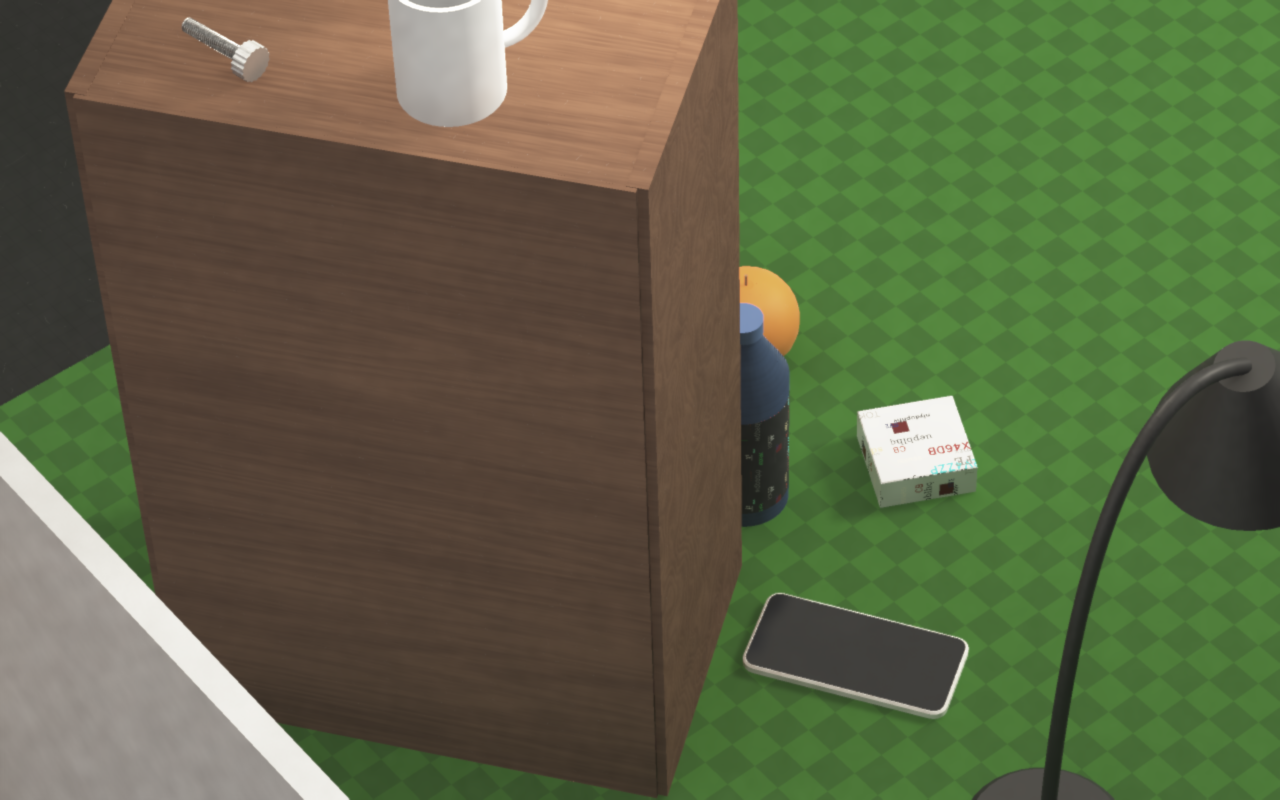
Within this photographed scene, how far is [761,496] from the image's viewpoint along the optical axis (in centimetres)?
291.2

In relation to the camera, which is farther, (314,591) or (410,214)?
(314,591)

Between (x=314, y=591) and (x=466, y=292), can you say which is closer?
(x=466, y=292)

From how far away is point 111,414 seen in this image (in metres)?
3.028

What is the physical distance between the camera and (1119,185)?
124.89 inches

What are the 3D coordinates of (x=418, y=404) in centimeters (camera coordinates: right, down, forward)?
(-14.3, 0.3, 251.8)

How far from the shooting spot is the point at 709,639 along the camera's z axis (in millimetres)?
2824

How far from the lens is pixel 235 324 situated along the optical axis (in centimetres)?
250.7

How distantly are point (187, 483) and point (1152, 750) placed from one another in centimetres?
71.4

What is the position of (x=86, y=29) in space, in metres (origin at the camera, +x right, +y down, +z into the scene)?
(-0.633, -0.424, 4.462)

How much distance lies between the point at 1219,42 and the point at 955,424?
51.9cm

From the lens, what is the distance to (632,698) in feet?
8.816

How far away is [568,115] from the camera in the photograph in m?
2.370

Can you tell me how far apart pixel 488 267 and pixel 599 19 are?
0.561 feet

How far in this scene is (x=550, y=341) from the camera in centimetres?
244.0

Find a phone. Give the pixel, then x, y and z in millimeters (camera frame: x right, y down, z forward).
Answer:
[856,655], at (158, 186, 2838)

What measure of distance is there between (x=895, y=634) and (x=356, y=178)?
66.8cm

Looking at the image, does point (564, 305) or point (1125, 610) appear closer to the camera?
point (564, 305)
